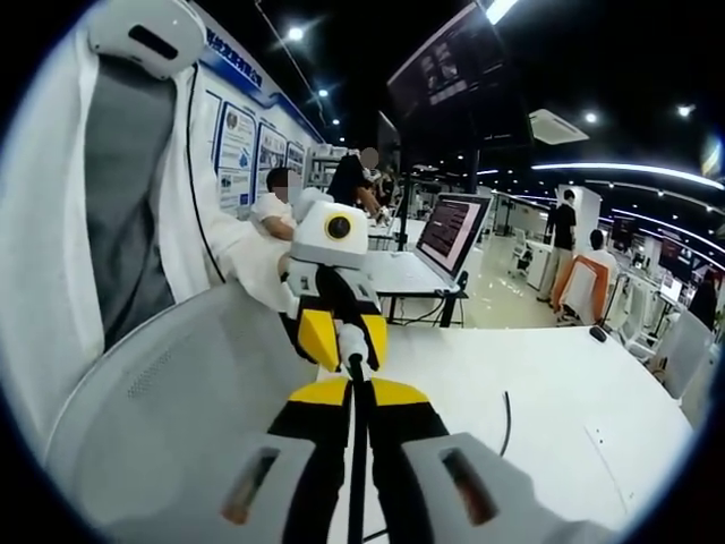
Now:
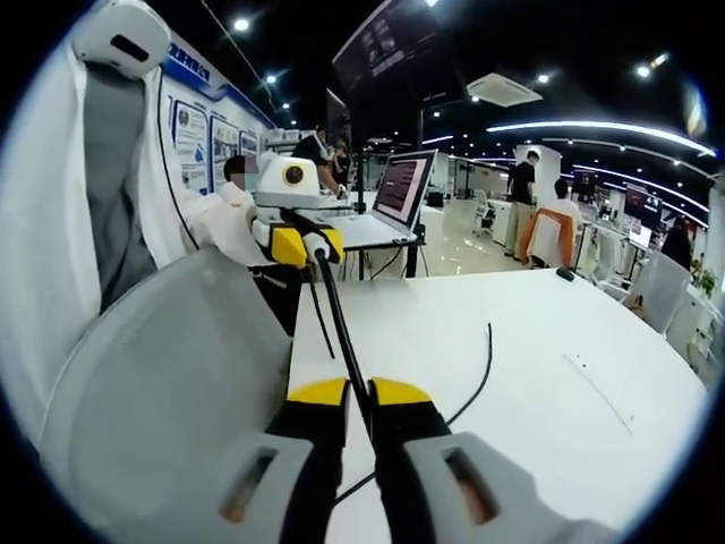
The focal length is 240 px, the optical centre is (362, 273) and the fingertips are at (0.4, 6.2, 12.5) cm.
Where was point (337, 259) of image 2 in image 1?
[376, 363]
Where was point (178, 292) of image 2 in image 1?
[195, 331]
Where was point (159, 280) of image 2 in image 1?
[174, 317]
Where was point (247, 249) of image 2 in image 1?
[275, 296]
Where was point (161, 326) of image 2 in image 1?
[172, 368]
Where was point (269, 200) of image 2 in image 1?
[305, 253]
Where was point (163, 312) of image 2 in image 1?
[176, 352]
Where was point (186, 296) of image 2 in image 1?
[203, 335]
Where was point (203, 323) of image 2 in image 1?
[219, 365]
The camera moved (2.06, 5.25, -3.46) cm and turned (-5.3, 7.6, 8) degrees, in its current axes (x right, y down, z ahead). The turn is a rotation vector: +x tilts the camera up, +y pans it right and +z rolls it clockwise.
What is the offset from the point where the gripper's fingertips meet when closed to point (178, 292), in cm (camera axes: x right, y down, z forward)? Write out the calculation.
Same point in image 1: (195, 331)
Lens distortion: too large to triangulate
Depth ≈ 23.9 cm
Right of the camera ≈ -23.6 cm
Down from the camera ≈ 2.5 cm
From the fingertips = (right, down, depth) - fingertips = (-23.6, 2.5, 23.9) - (0.4, 6.2, 12.5) = (-24.0, -3.7, 11.4) cm
Would closing now pinch that exact spot? no
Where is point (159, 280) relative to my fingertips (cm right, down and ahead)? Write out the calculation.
Same point in image 1: (174, 317)
Lens distortion: too large to triangulate
Depth ≈ 21.0 cm
Right of the camera ≈ -24.4 cm
Down from the camera ≈ 0.8 cm
From the fingertips = (right, down, depth) - fingertips = (-24.4, 0.8, 21.0) - (0.4, 6.2, 12.5) = (-24.8, -5.4, 8.5) cm
Would closing now pinch that exact spot? no
